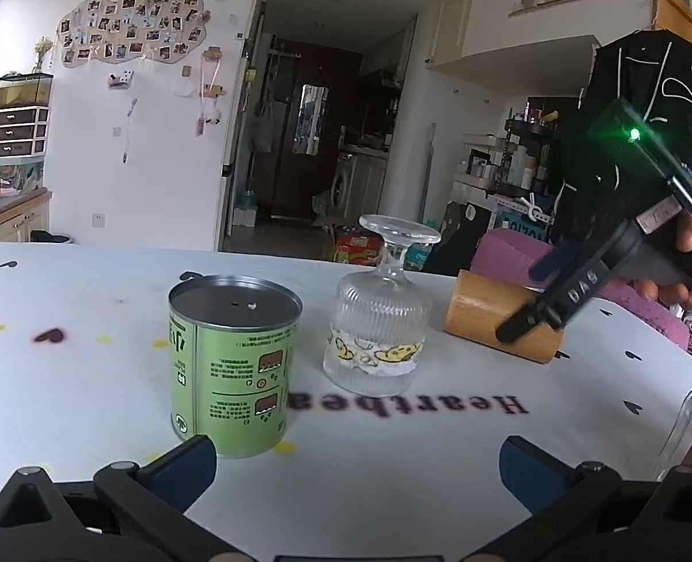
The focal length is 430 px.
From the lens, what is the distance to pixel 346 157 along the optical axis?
3948 millimetres

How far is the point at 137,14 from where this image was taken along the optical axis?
1.874 metres

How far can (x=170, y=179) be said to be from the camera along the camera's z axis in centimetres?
225.2

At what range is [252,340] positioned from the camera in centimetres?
20.2

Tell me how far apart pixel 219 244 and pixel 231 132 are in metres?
0.693

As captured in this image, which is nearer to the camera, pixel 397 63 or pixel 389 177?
pixel 389 177

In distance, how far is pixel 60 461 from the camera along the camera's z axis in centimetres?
18.1

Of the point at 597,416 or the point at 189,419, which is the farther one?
the point at 597,416

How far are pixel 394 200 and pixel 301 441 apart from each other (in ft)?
8.014

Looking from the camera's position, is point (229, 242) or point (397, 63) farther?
point (229, 242)

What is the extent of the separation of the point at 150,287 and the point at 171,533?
40.6 cm

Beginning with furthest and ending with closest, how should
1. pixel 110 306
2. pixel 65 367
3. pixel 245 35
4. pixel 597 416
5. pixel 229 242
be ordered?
pixel 229 242 → pixel 245 35 → pixel 110 306 → pixel 597 416 → pixel 65 367

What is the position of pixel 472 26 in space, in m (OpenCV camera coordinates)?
(0.578, -1.225, 1.719)

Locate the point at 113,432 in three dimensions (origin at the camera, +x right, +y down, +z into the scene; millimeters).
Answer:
(-138, 84, 216)

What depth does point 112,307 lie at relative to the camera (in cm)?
36.8

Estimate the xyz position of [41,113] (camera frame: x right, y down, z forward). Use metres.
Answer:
(-1.689, -1.002, 1.831)

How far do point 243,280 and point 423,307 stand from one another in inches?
5.09

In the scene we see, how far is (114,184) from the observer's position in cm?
216.8

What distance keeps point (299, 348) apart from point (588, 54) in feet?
4.696

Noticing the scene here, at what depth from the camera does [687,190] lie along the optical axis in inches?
7.40

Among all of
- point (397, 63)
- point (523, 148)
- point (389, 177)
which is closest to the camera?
point (523, 148)

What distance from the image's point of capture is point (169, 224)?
2330mm

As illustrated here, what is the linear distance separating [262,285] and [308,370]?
101 millimetres
